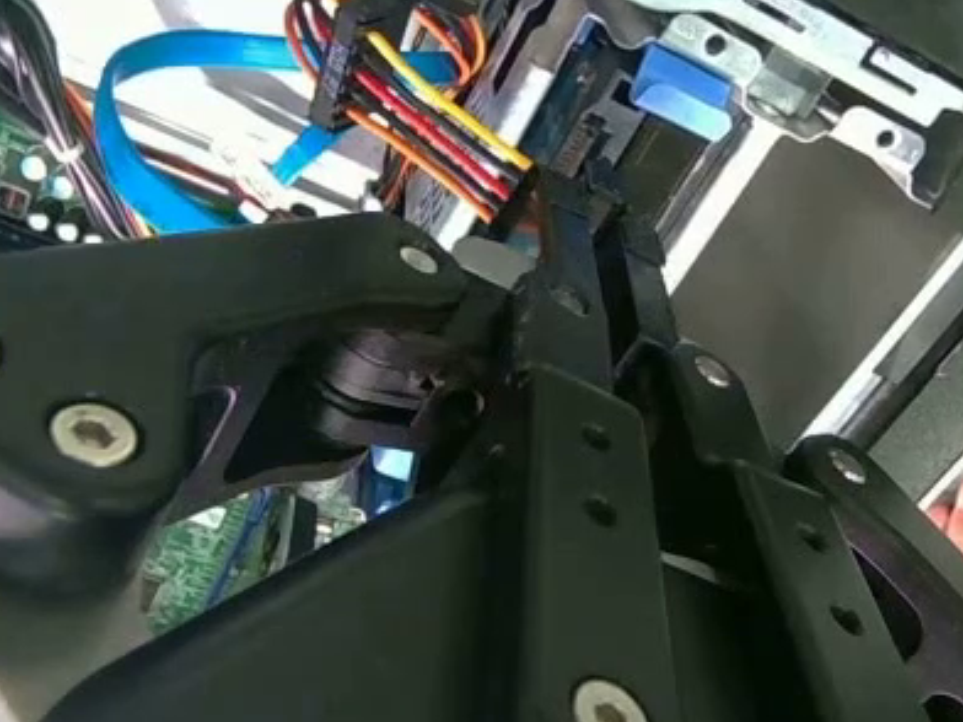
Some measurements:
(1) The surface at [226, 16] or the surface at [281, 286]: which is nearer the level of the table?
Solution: The surface at [226, 16].
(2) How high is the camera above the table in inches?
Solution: About 12.4 inches.
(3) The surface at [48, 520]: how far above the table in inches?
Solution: About 10.4 inches.
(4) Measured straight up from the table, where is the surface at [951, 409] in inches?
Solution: About 6.9 inches.
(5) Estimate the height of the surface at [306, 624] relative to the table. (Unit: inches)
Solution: About 10.5 inches.
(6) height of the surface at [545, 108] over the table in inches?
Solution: About 5.9 inches.
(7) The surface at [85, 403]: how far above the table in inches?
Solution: About 10.0 inches.
